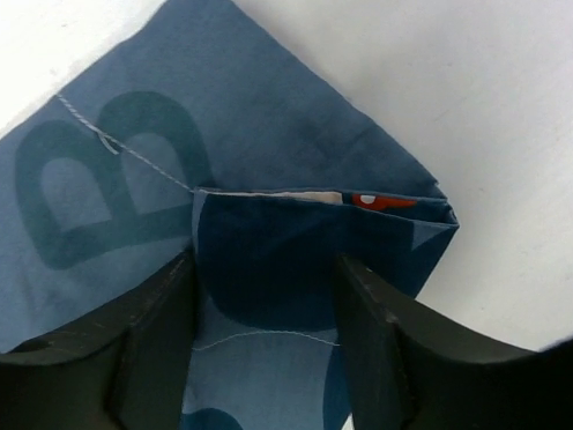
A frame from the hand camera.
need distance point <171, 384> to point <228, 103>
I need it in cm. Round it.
8
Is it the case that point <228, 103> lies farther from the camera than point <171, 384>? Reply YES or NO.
YES
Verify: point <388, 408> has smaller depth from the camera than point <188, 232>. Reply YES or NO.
YES
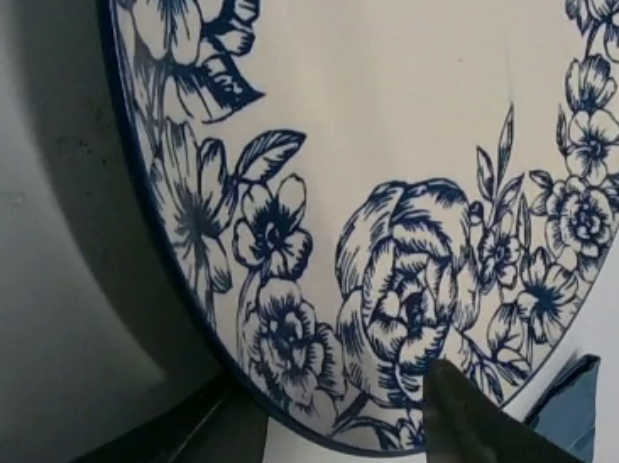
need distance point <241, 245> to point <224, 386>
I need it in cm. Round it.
3
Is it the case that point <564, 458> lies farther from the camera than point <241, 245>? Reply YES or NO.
NO
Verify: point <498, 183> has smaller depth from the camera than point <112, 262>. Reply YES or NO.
NO
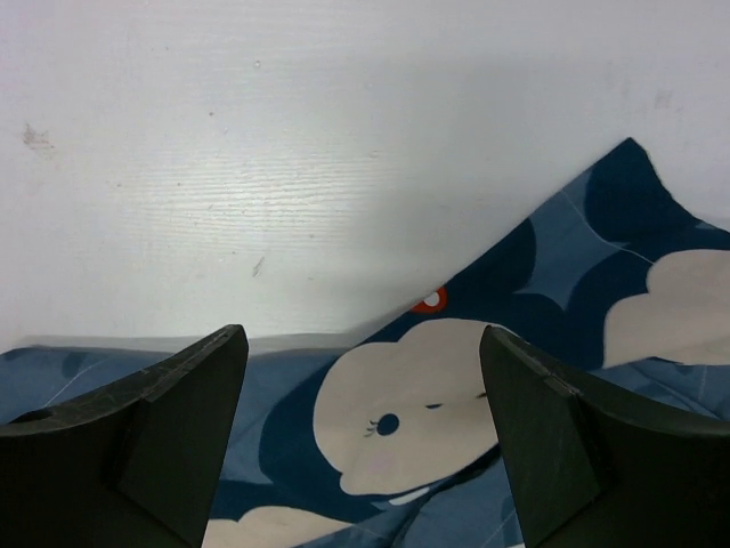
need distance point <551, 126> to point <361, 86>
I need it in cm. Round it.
11
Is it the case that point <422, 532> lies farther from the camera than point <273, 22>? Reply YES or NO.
YES
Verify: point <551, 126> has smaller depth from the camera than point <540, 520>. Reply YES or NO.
NO
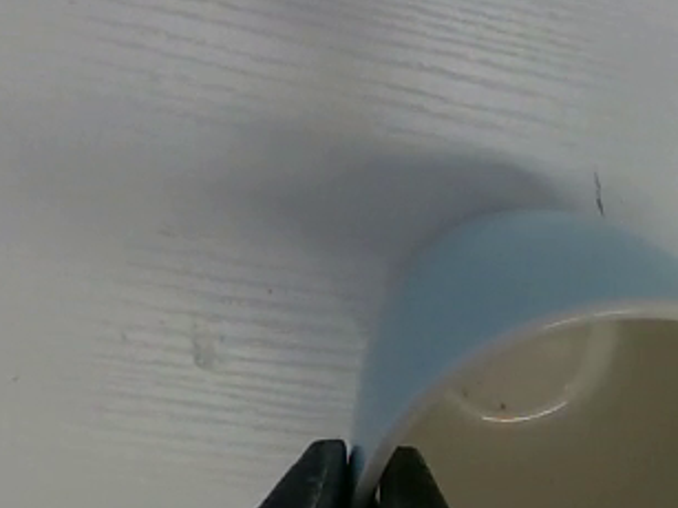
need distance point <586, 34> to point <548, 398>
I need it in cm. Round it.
9
